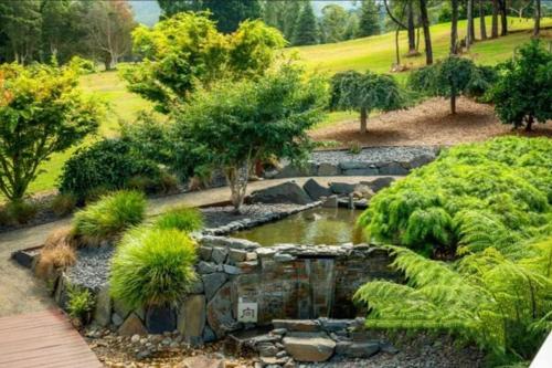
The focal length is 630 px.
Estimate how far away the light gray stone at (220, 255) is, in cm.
803.1
